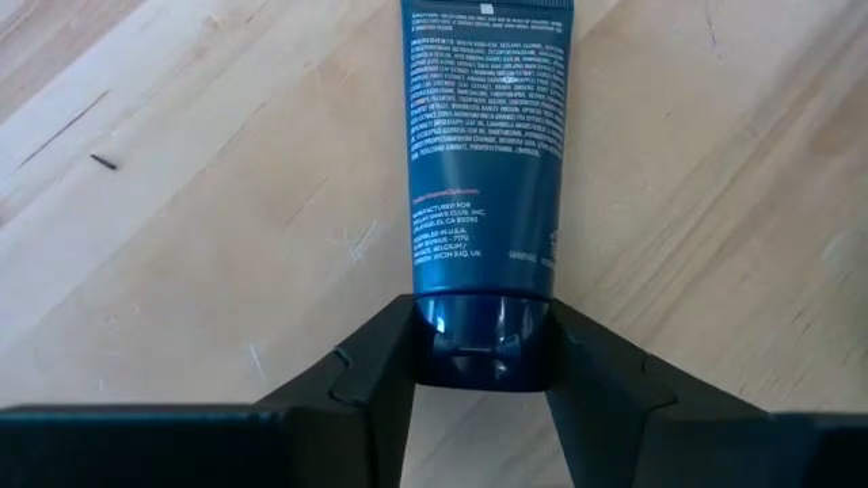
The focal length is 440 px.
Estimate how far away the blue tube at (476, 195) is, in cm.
9.5
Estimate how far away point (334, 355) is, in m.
0.074
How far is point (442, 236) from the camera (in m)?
0.093
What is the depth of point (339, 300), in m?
0.108
